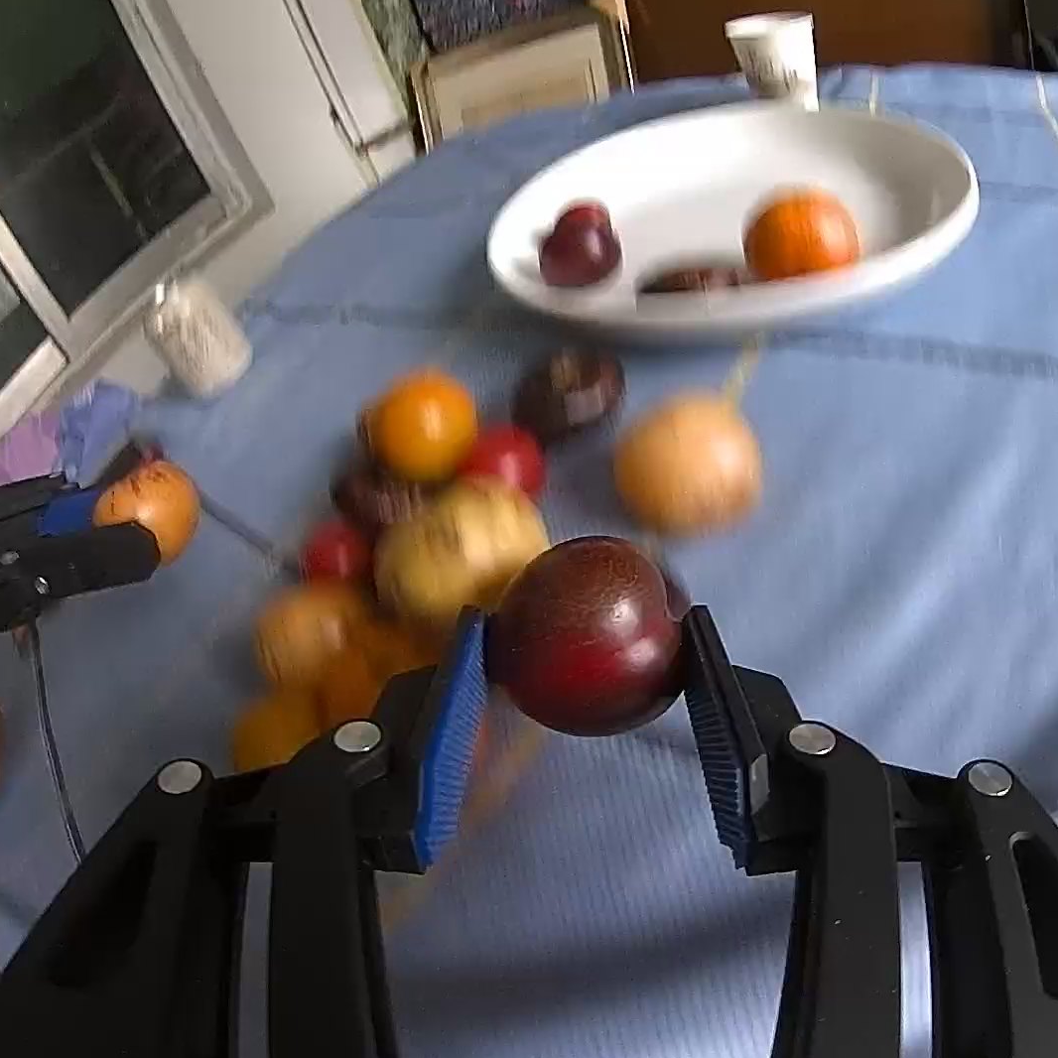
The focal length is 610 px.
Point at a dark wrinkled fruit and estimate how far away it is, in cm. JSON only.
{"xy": [575, 389], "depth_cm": 22.5}
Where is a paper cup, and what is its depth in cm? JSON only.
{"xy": [773, 49], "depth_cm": 37.8}
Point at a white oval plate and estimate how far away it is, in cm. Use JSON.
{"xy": [680, 183], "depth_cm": 36.5}
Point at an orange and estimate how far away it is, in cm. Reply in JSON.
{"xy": [801, 232], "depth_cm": 21.5}
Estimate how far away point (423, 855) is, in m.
0.07
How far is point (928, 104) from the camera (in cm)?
38.5
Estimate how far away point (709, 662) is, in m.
0.10
